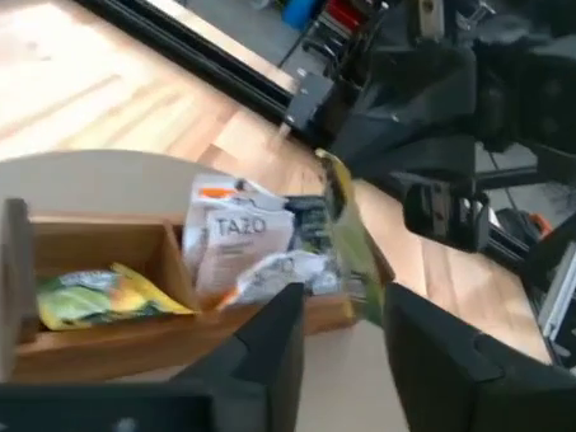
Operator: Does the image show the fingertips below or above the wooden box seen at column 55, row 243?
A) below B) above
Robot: A
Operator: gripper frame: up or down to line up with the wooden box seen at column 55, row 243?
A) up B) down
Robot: B
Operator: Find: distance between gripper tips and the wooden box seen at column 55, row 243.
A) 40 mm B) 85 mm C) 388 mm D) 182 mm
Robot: D
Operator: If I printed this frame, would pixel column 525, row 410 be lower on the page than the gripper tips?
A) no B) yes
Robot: B
